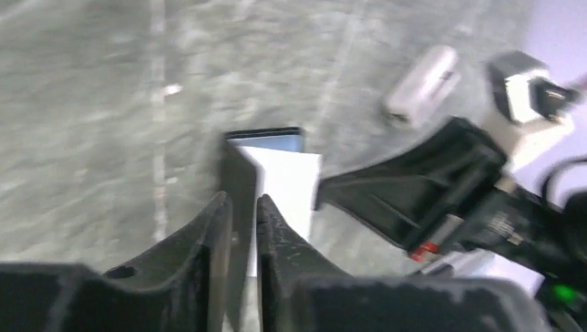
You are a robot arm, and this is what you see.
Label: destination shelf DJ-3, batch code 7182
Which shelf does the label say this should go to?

It should go to shelf DJ-3.

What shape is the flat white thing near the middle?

It looks roughly rectangular.

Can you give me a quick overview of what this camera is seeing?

The camera looks down at a mottled grey surface crossed by pale lines, with a flat item with white and dark parts near the middle. Dark jaws reach in from the bottom edge, and a bulky, mostly black device with a small red spot is on the right. Much of the picture is blurry.

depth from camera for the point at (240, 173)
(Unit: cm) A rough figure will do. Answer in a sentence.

It's 27 centimeters away.

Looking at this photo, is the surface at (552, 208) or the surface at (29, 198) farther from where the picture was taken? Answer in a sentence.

It's the surface at (552, 208).

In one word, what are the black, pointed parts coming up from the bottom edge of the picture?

Gripper

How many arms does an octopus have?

An octopus has eight arms.

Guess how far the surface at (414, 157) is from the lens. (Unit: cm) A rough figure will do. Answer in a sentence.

It's about 31 centimeters away.

